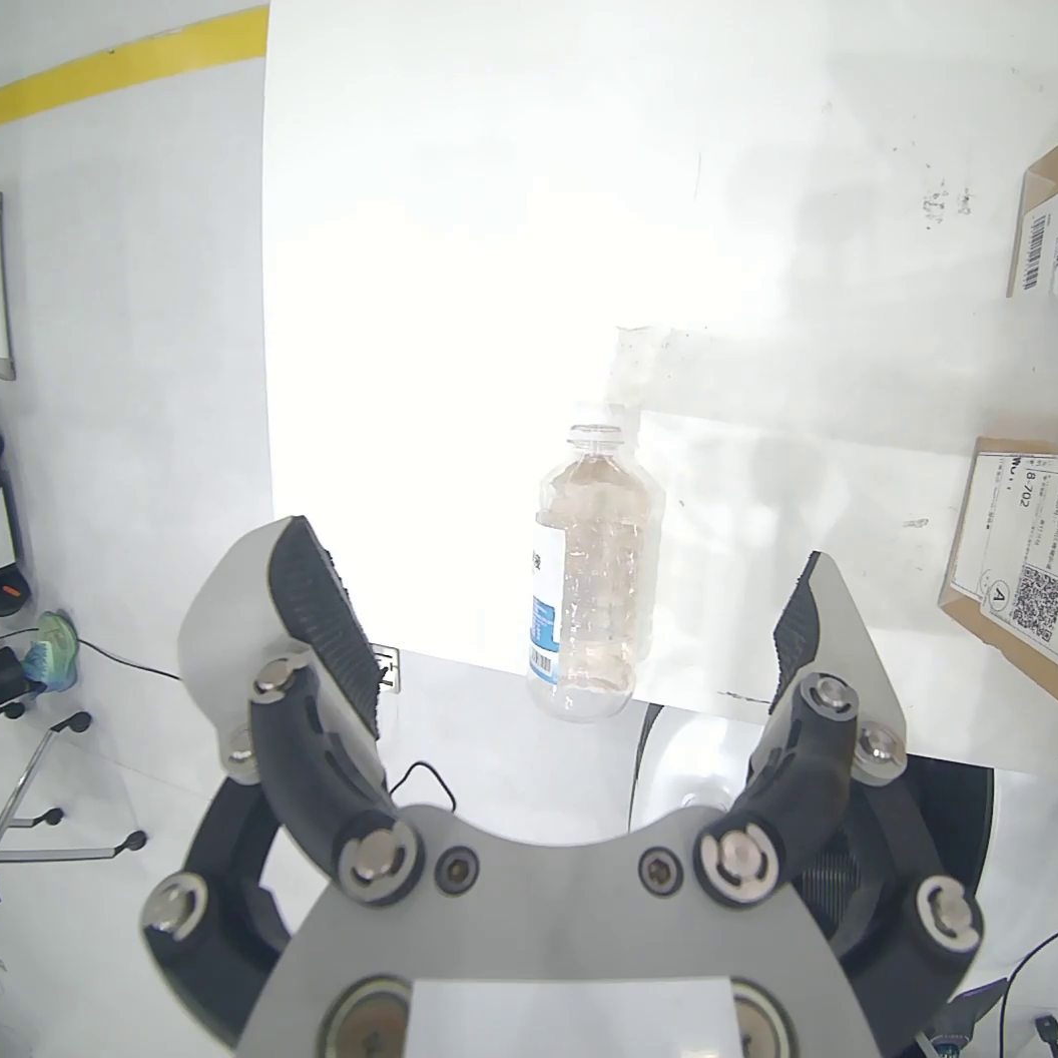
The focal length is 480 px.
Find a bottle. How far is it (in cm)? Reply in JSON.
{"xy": [596, 505], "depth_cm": 22.7}
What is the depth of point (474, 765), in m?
1.08
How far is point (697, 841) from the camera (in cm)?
6.1
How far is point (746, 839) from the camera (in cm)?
6.1
